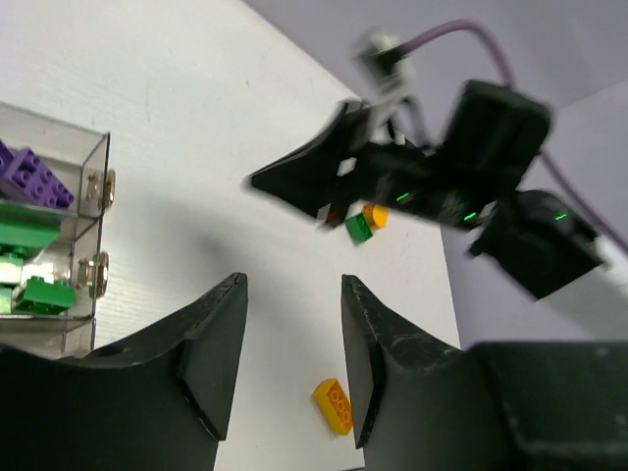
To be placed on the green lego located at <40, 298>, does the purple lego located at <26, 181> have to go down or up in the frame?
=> down
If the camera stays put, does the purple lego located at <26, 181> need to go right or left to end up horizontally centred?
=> right
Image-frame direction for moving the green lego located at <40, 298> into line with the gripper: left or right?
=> right
